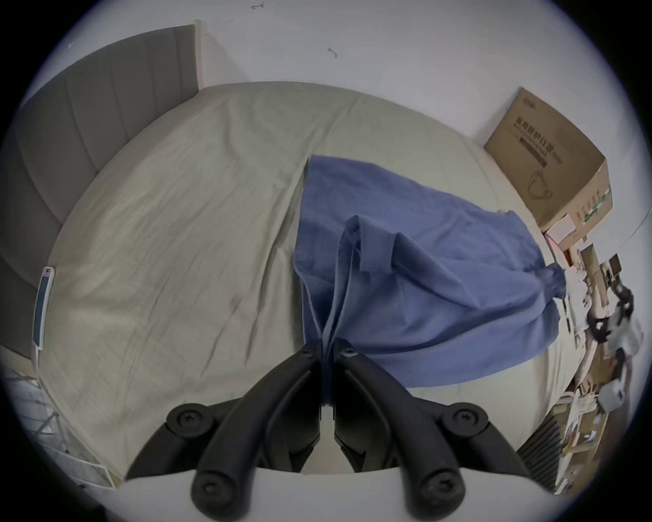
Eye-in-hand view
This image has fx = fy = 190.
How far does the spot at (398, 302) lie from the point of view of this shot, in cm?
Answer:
17.3 cm.
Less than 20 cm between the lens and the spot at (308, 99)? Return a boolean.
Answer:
False
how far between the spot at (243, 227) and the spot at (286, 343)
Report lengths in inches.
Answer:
5.1 in.
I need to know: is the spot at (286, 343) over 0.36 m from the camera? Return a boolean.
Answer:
False
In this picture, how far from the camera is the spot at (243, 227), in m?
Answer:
0.200 m.
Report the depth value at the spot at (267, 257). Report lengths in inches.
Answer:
7.4 in.
